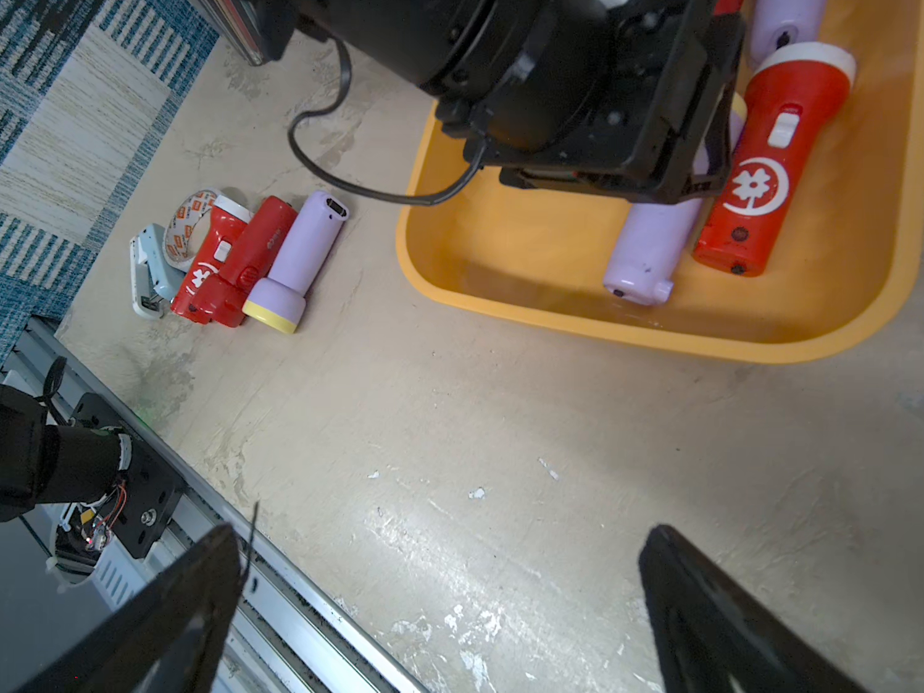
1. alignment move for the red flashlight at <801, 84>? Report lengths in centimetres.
right by 20.0 cm / up by 9.4 cm
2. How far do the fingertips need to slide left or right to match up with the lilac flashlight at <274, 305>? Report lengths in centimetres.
left by 14.5 cm
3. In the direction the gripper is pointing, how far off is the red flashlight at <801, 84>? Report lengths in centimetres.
about 20.2 cm
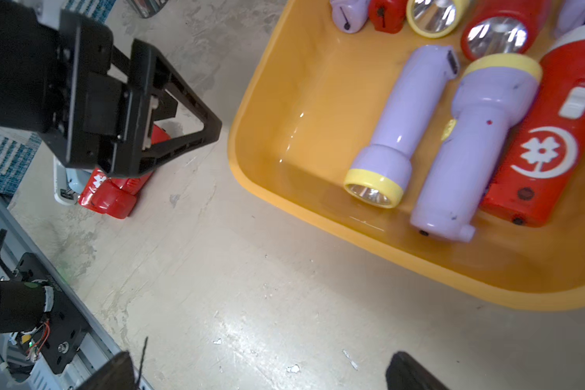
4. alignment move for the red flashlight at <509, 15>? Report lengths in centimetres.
right by 17.5 cm / up by 12.8 cm
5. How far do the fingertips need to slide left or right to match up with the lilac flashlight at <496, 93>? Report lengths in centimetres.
right by 16.1 cm
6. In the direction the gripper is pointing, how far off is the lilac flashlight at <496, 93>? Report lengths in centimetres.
about 13.8 cm
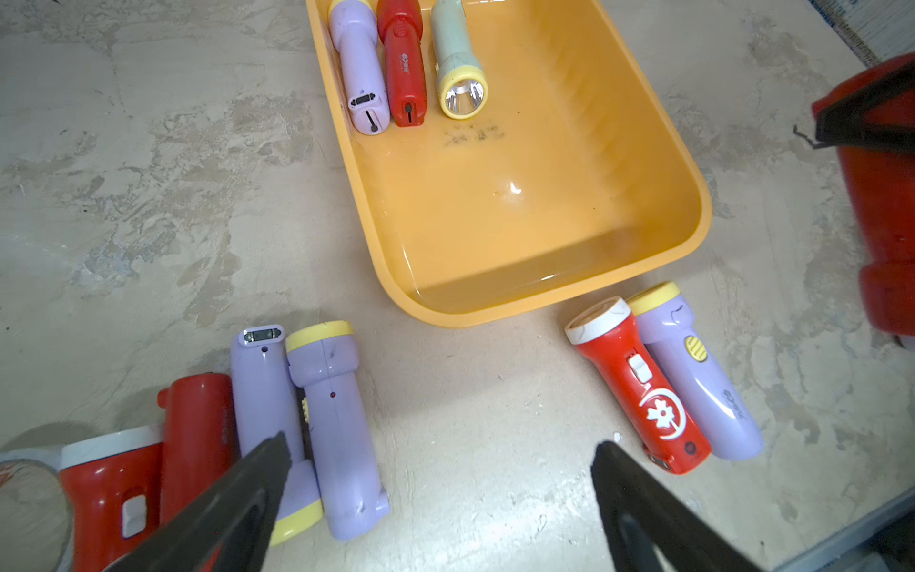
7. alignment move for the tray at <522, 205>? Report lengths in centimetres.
right by 7.1 cm / up by 1.1 cm
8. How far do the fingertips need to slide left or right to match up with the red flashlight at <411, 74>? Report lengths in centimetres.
left by 3.0 cm
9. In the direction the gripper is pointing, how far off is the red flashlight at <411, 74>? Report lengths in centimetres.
about 27.0 cm
